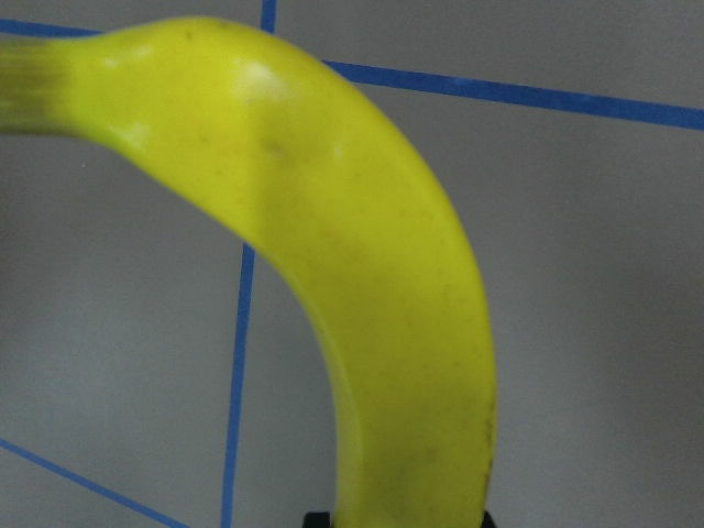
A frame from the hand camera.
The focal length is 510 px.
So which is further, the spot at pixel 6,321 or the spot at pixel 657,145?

Looks like the spot at pixel 6,321.

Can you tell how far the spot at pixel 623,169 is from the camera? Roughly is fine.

Approximately 270mm.

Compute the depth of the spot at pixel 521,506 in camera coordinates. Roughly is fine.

Its depth is about 335mm.

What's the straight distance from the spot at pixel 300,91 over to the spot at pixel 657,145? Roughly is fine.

Roughly 247mm.

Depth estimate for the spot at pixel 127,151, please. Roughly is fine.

The spot at pixel 127,151 sits about 89mm away.

